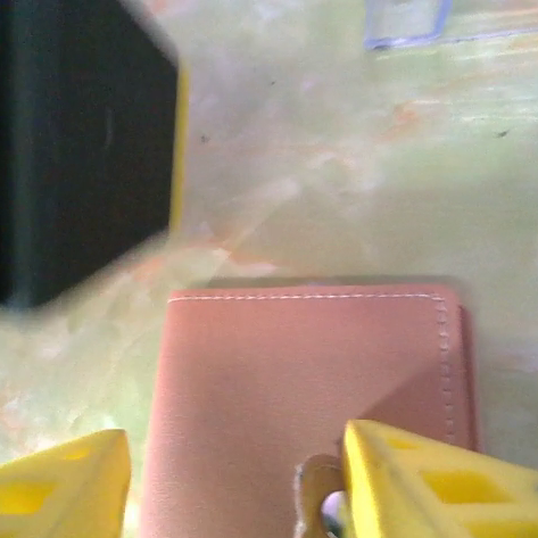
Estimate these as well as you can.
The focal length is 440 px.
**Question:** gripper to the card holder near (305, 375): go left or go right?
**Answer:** right

